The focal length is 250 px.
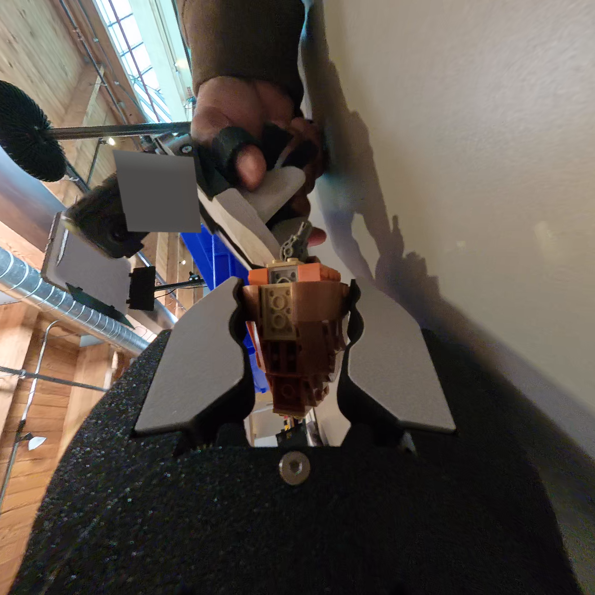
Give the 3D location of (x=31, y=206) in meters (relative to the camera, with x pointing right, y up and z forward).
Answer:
(-2.055, 0.703, 1.929)

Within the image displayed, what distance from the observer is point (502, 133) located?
0.214ft

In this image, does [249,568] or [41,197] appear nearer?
[249,568]

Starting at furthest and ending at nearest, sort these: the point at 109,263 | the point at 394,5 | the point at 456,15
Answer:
the point at 109,263 > the point at 394,5 > the point at 456,15

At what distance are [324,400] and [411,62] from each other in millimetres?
378

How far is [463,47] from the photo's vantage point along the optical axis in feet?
0.24

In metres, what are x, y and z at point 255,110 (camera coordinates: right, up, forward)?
(-0.030, 0.133, 0.177)

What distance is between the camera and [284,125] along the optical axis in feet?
0.62

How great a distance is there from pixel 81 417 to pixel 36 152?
310.9 centimetres

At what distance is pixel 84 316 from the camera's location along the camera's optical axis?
246.0cm

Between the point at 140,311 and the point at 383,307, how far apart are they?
4.49m

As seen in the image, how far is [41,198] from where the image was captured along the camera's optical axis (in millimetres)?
1875

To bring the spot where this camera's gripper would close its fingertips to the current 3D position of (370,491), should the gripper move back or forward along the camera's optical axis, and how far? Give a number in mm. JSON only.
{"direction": "back", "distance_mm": 98}

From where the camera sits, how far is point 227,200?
13.3 cm

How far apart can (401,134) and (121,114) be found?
677.4 centimetres

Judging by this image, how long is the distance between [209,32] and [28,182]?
100.04 inches

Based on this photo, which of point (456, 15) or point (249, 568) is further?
point (456, 15)

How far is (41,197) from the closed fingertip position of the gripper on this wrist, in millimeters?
2690

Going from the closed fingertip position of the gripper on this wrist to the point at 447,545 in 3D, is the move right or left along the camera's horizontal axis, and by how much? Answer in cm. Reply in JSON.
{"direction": "right", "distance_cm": 2.5}

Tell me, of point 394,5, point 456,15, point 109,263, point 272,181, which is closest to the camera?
point 456,15

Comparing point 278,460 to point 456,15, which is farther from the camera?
point 456,15

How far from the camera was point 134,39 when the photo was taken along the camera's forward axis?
4.69 meters

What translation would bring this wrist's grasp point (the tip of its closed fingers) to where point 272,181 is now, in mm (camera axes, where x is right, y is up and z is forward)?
(-14, 60, 5)

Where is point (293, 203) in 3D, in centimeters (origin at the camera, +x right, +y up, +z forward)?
(-0.3, 7.0, 18.5)

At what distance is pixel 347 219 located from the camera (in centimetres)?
18.0

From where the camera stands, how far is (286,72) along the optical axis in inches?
7.40

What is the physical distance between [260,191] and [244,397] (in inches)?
4.61
